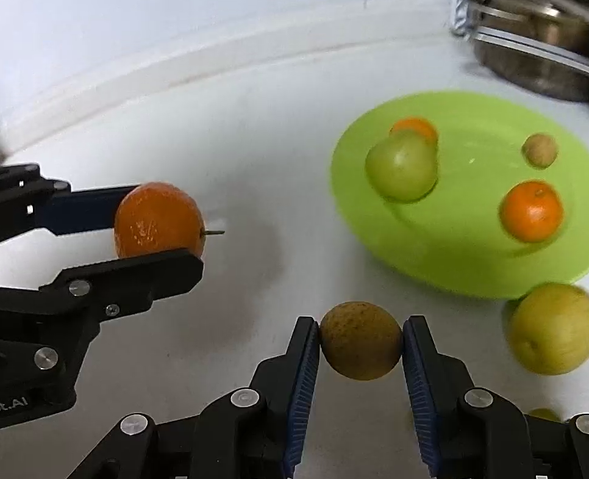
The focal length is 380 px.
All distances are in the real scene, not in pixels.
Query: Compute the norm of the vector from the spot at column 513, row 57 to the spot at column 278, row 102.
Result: 10.5 in
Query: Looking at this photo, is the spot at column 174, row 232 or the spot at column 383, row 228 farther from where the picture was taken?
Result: the spot at column 383, row 228
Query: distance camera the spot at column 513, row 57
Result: 12.7 in
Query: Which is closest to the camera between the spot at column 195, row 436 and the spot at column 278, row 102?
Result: the spot at column 195, row 436
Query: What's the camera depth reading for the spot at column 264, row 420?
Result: 3.1 in
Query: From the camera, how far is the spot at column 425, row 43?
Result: 17.4 in
